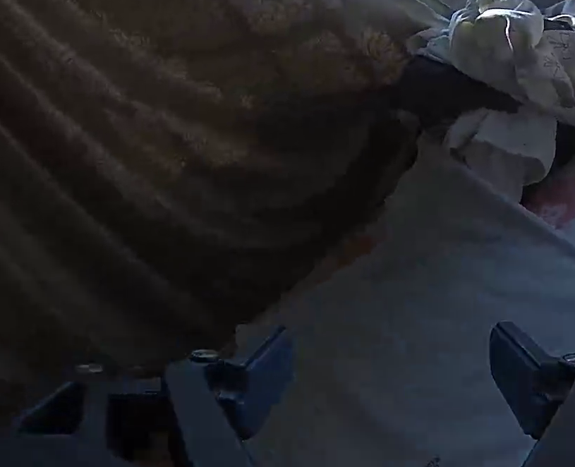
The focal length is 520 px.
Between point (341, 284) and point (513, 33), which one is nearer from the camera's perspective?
point (513, 33)

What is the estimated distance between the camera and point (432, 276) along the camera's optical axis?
61.6 cm

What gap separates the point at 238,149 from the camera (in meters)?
1.05

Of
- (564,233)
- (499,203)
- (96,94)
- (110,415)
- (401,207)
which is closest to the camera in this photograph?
(110,415)

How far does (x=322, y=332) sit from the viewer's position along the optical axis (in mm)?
710

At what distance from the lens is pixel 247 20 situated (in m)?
0.84

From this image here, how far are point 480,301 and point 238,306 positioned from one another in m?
0.76

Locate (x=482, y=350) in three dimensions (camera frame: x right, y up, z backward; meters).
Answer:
(0.177, -0.110, -0.455)

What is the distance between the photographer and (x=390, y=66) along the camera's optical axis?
845 millimetres

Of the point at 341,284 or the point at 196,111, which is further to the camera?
the point at 196,111

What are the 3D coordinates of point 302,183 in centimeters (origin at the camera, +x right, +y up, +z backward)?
(2.9, 9.8, -104.6)

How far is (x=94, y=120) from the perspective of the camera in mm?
1008

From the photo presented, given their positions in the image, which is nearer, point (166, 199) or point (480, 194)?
point (480, 194)

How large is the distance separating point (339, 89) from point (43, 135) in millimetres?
614

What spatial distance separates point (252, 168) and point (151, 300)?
1.297 ft

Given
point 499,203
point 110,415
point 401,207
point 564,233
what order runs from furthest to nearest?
point 401,207, point 499,203, point 564,233, point 110,415

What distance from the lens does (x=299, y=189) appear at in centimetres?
104.7

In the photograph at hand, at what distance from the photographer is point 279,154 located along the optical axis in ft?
3.48

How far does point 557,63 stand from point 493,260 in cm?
27.6

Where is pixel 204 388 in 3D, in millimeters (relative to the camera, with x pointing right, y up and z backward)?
(-15, -27, -88)

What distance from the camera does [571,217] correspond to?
19.32 inches

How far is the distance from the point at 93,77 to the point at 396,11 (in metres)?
0.59

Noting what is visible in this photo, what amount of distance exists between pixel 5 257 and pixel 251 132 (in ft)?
2.06
